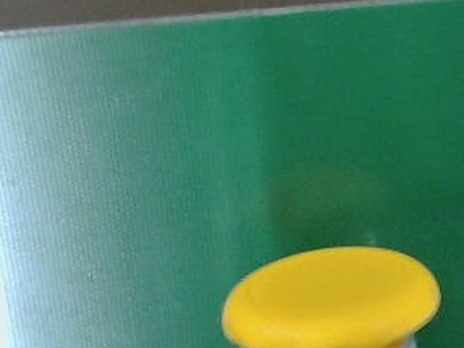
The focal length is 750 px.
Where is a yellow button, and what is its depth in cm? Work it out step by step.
Pixel: (327, 311)
Edge pixels: (223, 311), (435, 311)
Span in pixels = 435 - 223 = 212 px
True span: about 4.1 cm
Depth = focal length * true span / span in pixels = 750 * 4.1 / 212 = 14.5 cm
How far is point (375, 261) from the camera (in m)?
0.154
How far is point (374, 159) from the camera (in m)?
0.168
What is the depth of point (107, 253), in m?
0.170
